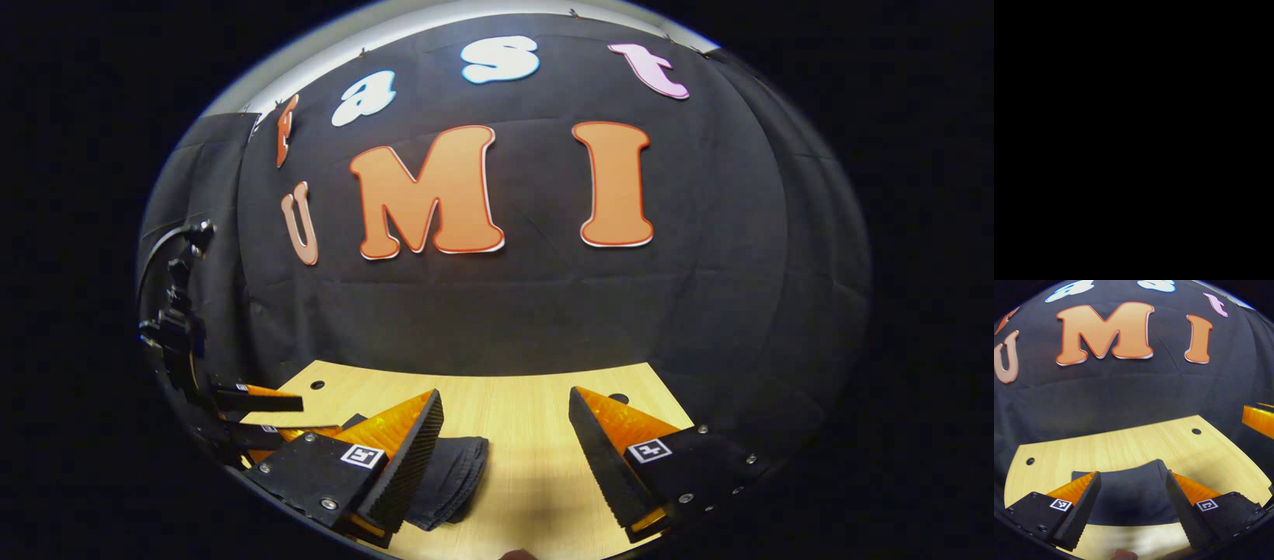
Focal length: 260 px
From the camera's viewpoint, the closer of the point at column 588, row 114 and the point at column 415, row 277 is the point at column 588, row 114.
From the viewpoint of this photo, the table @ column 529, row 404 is fifty-three centimetres away.
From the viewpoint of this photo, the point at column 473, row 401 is fifty-six centimetres away.
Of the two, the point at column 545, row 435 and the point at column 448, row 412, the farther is the point at column 448, row 412.
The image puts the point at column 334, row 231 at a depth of fifty-three centimetres.
